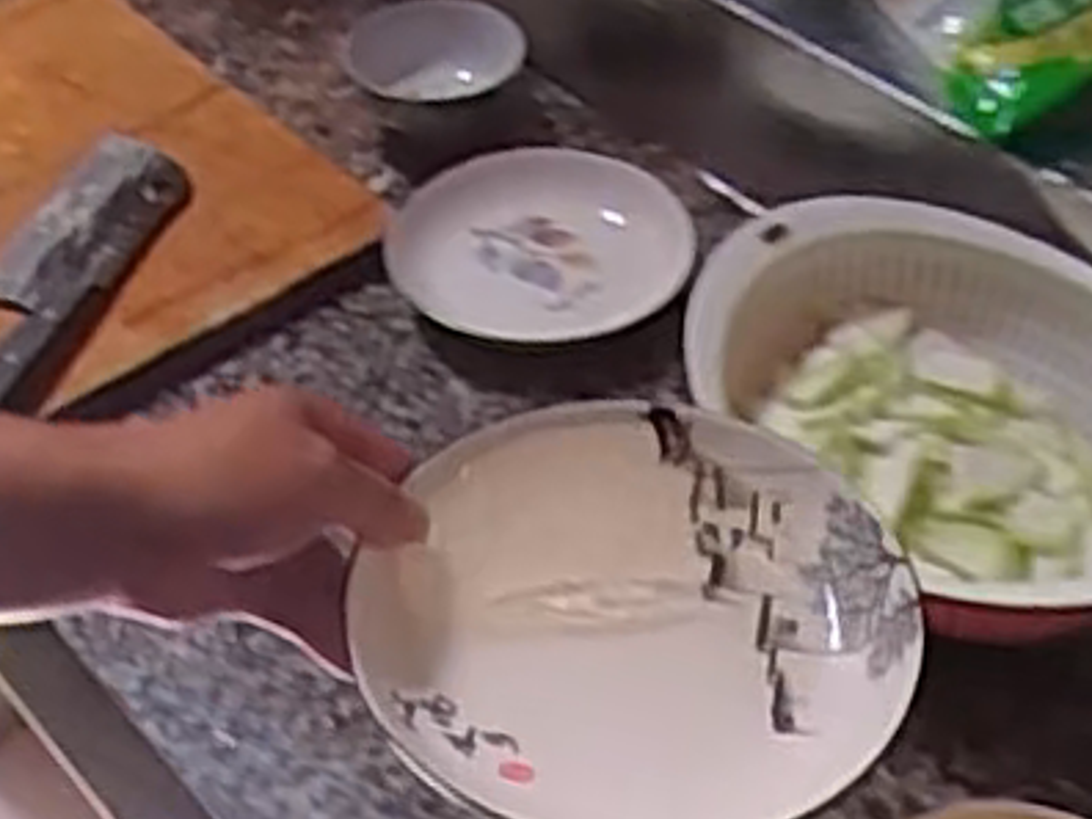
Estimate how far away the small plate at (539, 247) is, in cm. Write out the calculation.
Edges: (383, 247), (696, 247)
True size ≈ 18.3 cm
Apparent size = 696 − 383 = 313 px
Focal length ≈ 1740 px
Distance = focal length × true size / apparent size = 1740 × 18.3 / 313 = 101.7 cm
